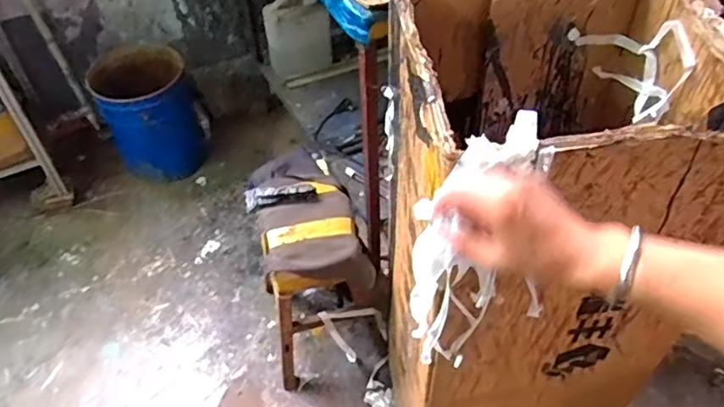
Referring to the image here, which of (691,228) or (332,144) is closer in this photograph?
(691,228)

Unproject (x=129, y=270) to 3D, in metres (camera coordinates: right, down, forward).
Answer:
(-0.663, 0.191, 1.689)

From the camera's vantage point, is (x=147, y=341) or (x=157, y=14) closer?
(x=147, y=341)

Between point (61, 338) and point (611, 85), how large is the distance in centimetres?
145.7

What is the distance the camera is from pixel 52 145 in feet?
6.597

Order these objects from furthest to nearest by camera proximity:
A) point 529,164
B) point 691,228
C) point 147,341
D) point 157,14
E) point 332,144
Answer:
point 157,14, point 332,144, point 147,341, point 691,228, point 529,164

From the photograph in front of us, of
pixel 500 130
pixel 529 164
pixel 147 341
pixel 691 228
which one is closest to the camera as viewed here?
pixel 529 164

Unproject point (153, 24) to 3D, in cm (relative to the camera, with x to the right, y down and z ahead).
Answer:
(-65.8, -56.5, 188.0)

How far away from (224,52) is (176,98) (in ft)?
0.817

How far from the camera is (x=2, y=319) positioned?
160.1cm

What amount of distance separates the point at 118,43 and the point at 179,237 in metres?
0.630

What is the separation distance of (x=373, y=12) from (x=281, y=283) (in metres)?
0.580

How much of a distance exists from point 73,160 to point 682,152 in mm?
1948

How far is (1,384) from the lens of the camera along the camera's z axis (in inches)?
58.83

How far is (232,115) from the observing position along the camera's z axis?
1.974 metres

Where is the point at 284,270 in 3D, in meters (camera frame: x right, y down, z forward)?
(-0.155, 0.135, 1.183)

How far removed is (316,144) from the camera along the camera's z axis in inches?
67.15

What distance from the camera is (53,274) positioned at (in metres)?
1.665

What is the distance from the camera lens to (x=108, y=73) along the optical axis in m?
1.755

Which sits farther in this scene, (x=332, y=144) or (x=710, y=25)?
(x=332, y=144)

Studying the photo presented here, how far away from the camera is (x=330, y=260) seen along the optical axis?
3.863 ft

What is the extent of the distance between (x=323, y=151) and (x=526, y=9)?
931 millimetres

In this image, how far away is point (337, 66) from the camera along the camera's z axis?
6.169 ft
